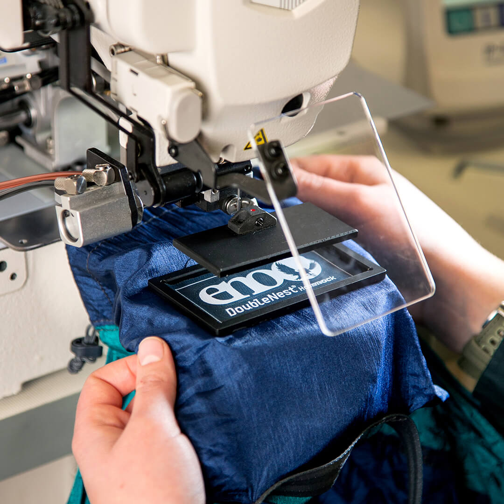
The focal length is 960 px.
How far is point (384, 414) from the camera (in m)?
0.591
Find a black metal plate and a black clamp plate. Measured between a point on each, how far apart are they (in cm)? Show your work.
Black metal plate: pixel (262, 294), depth ≈ 56.8 cm
Black clamp plate: pixel (264, 241), depth ≈ 57.7 cm
Gap across the image ≈ 3.2 cm
Depth gap = 57.7 − 56.8 = 0.9 cm
Distance = √(gap across the image² + depth gap²) = √(3.2² + 0.9²) = 3.3 cm
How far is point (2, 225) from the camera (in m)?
0.631
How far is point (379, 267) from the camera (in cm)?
59.0
